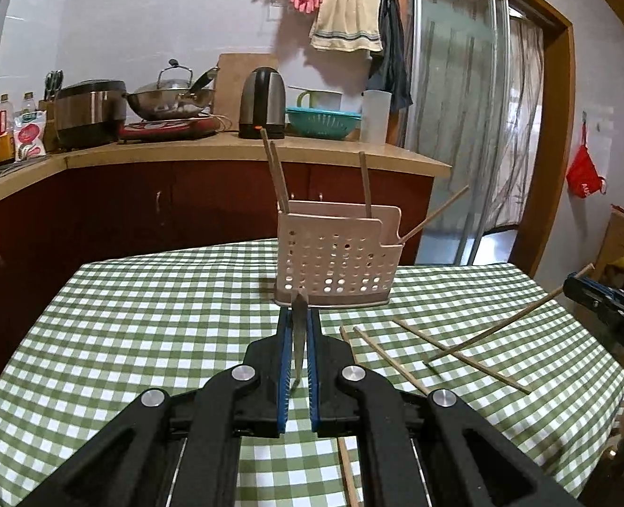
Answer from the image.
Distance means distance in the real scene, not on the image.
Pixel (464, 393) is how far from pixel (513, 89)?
2094 mm
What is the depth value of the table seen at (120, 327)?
329 mm
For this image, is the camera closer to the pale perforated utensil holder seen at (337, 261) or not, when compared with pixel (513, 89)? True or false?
True
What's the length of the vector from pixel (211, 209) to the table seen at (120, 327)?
458 mm
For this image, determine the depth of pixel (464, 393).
293 mm
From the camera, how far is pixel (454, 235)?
1783 mm
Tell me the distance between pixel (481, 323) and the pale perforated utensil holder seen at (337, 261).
273 mm
